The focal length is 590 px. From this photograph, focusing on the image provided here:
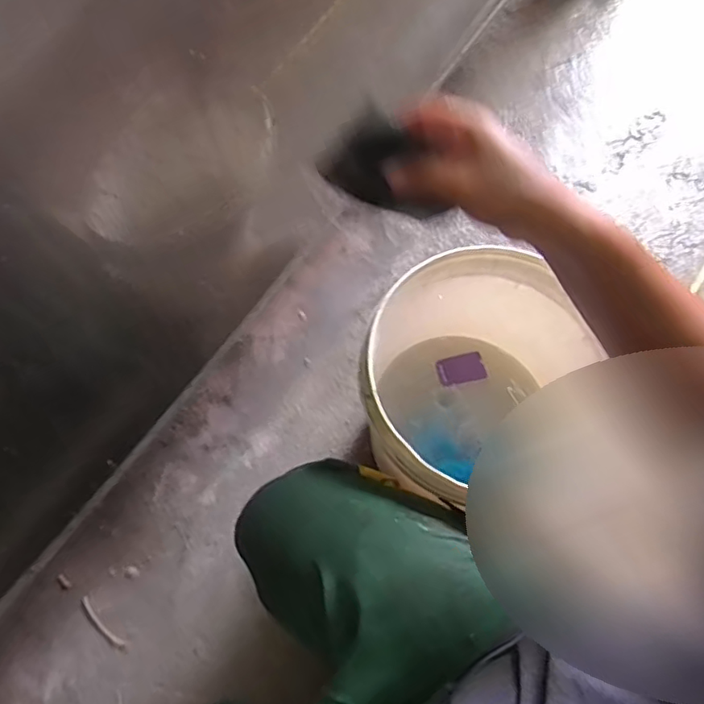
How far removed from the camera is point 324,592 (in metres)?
0.598

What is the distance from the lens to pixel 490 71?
4.257 feet

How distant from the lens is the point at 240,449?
101.3 centimetres

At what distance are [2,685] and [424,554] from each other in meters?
0.725

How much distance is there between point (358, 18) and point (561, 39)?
0.520 meters

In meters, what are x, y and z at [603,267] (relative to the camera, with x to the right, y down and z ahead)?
(0.178, -0.060, 0.417)

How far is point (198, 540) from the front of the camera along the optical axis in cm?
95.9

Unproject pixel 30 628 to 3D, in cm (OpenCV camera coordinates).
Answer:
(-49.7, 42.7, 91.2)

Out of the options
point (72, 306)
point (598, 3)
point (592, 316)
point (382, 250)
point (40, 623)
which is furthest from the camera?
point (598, 3)

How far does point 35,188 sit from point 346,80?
3.076ft

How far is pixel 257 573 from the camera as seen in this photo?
0.661m

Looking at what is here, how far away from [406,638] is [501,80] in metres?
1.166

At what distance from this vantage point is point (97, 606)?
928 millimetres

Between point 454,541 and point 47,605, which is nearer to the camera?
point 454,541

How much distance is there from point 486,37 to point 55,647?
1.432 metres

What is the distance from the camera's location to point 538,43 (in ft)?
4.354

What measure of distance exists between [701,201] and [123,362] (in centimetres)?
115.7

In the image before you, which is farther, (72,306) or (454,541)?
(454,541)

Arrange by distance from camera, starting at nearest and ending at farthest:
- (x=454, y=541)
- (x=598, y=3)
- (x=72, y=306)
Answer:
(x=72, y=306), (x=454, y=541), (x=598, y=3)

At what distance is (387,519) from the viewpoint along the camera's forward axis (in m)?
0.624

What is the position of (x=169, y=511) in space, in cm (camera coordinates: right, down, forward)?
(-30.2, 26.3, 97.8)

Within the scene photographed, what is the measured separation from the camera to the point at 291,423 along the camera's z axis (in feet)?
3.355

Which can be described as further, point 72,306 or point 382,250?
point 382,250
